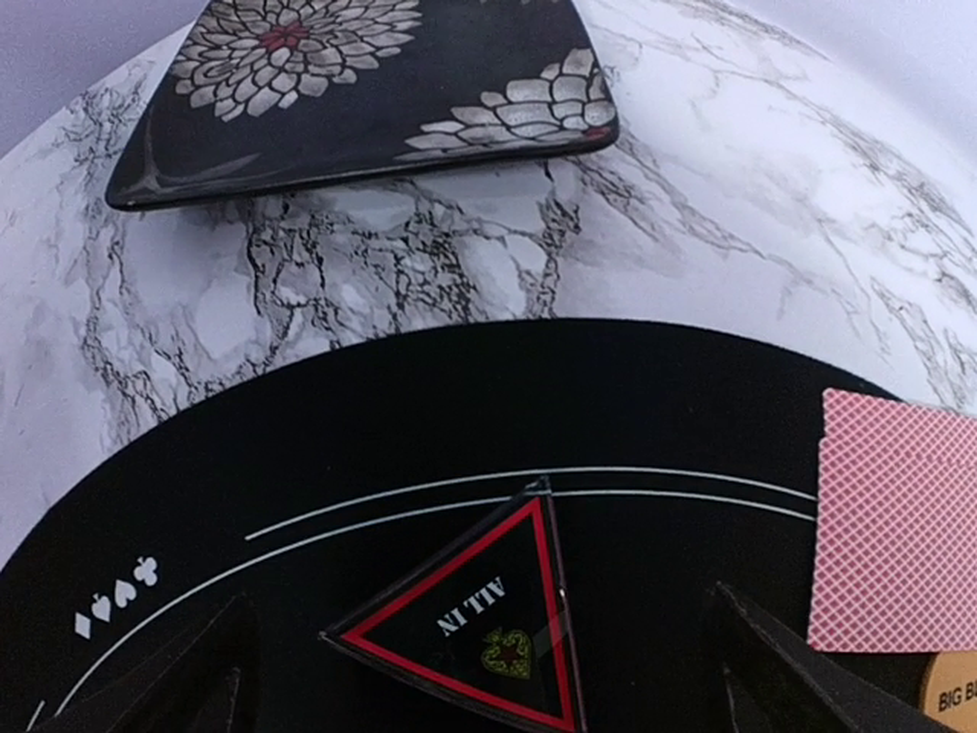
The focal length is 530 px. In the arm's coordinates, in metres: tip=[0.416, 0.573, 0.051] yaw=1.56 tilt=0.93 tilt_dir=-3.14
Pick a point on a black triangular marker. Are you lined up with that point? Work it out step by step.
Black triangular marker: at (473, 629)
Going straight down, the gripper lands at: (484, 627)
Offset right in the image: about -0.003 m
Offset up in the image: about -0.001 m
Image right, in the arm's axes = (cos(yaw), sin(yaw)) = (cos(1.56), sin(1.56)) = (0.011, 1.000)
Image up, in the arm's axes = (-sin(yaw), cos(yaw)) = (-1.000, 0.011)
Move = offset right * image right + offset up * image up = -0.003 * (0.011, 1.000) + (-0.001) * (-1.000, 0.011) = (0.001, -0.003) m
Goal = tip + move = (0.416, 0.573) + (0.001, -0.003) = (0.417, 0.570) m
Length of the move = sqrt(0.001^2 + (-0.003)^2) = 0.003 m
Lined up (within 0.02 m)? 0.003 < 0.02, so yes
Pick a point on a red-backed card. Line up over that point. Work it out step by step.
Red-backed card: at (896, 497)
Going straight down, the gripper lands at: (484, 627)
Offset right in the image: about 0.130 m
Offset up in the image: about 0.021 m
Image right, in the arm's axes = (cos(yaw), sin(yaw)) = (cos(1.56), sin(1.56)) = (0.011, 1.000)
Image up, in the arm's axes = (-sin(yaw), cos(yaw)) = (-1.000, 0.011)
Move = offset right * image right + offset up * image up = 0.130 * (0.011, 1.000) + 0.021 * (-1.000, 0.011) = (-0.020, 0.130) m
Goal = tip + move = (0.416, 0.573) + (-0.020, 0.130) = (0.396, 0.703) m
Length of the move = sqrt((-0.020)^2 + 0.130^2) = 0.132 m
Already lined up (within 0.02 m)? 0.132 >= 0.02, so no
